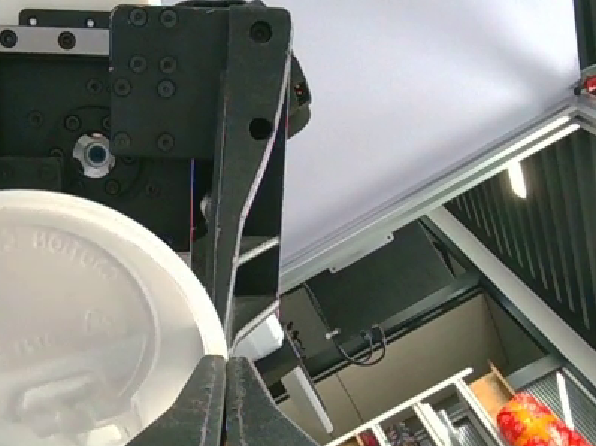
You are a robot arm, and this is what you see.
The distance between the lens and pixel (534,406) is 393.6 cm.
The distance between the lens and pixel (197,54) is 21.8 cm.
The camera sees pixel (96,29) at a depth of 22.6 cm.
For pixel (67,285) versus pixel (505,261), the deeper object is pixel (505,261).
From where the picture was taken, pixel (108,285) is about 14.5 cm away.
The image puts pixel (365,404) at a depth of 472.3 cm.
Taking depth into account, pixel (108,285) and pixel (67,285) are 0.9 cm apart.
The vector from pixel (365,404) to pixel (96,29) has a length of 474.9 cm.
